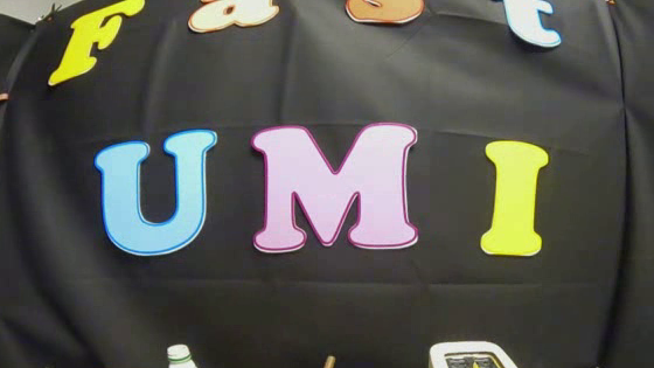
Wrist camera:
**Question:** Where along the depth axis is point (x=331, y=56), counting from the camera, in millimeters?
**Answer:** About 912 millimeters.

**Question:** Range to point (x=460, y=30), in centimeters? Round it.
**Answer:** The depth is 92 centimeters.

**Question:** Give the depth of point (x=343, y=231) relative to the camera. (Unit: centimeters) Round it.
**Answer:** Roughly 86 centimeters.

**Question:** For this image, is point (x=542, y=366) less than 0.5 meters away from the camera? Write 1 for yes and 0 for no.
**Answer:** 0

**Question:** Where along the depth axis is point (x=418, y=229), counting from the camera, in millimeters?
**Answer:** About 852 millimeters.

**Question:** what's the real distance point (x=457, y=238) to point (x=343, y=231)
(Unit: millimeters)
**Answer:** Straight line: 270 millimeters.

